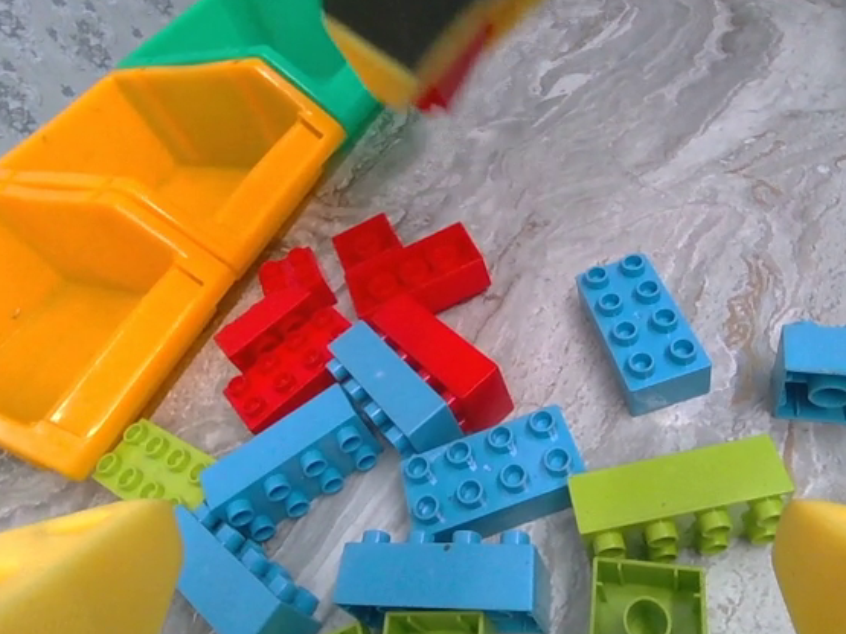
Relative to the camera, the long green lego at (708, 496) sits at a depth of 0.176m.
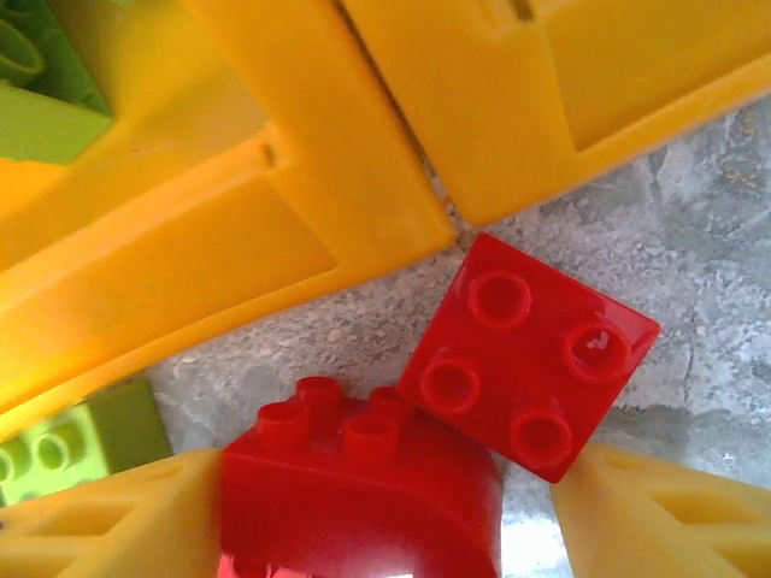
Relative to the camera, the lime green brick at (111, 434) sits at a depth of 0.105m.
